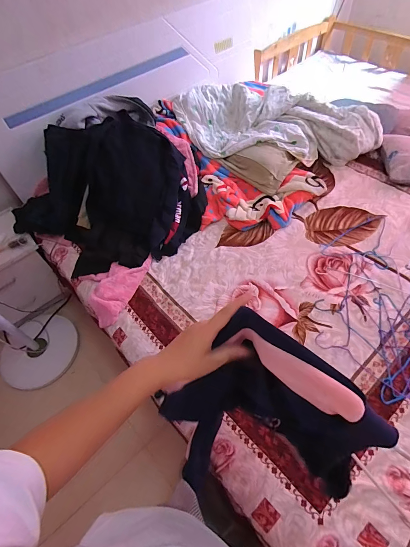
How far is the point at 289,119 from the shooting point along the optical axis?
1597 millimetres

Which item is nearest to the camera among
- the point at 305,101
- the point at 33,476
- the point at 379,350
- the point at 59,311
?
the point at 33,476

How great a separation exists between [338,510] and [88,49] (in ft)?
6.79

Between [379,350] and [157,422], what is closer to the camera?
[379,350]

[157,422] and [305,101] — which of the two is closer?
[157,422]

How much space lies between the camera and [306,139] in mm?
1539

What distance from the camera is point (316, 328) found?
1082 mm

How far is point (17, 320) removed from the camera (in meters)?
1.74

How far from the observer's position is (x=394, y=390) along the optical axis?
93.7 cm

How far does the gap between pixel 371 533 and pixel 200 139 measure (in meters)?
1.76

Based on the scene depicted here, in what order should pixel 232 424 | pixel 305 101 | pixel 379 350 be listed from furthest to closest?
pixel 305 101 > pixel 379 350 > pixel 232 424

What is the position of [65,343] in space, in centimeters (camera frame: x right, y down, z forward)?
(-79.4, 39.6, 166.1)

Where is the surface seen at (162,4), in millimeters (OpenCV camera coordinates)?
(-225, -1409, 1531)

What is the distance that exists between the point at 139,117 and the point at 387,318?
154.7cm

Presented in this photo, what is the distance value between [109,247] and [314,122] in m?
1.26

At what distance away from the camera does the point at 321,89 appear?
7.635 ft

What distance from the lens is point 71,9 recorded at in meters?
1.31

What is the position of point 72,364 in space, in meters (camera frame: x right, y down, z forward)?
(-0.737, 0.507, 1.629)

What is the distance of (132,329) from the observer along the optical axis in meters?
1.14

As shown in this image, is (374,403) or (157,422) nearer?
(374,403)

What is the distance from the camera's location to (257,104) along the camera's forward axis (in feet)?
5.65

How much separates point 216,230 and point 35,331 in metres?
1.17

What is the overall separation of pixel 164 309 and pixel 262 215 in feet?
2.10
